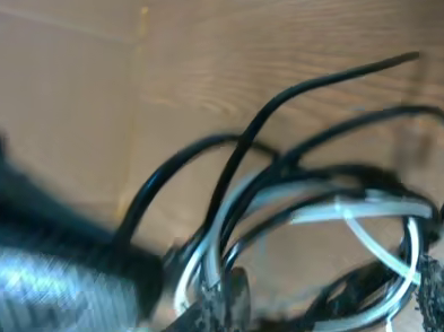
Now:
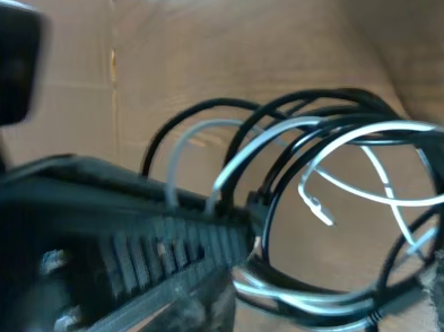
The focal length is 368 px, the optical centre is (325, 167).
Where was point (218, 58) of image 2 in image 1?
[248, 30]
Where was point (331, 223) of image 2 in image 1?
hidden
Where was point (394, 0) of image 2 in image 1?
[426, 2]
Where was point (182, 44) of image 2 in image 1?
[214, 11]
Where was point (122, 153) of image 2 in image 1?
[137, 107]
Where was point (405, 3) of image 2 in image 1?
[435, 7]
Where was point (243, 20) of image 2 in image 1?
out of view
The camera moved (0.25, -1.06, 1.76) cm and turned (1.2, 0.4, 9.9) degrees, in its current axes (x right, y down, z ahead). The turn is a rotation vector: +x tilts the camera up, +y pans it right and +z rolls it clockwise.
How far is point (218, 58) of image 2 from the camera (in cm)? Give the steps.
Match in image 1: (248, 30)
Lens distortion: small
With the camera's turn undone = (248, 30) rotated by (-1.2, -0.4, -9.9) degrees = (224, 54)
Shift in x = 224 - 218 = 6 px, too small to triangulate
Estimated depth ≈ 46.9 cm
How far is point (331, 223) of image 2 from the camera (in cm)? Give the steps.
Match in image 1: hidden, so can't triangulate
Estimated depth ≈ 32.1 cm
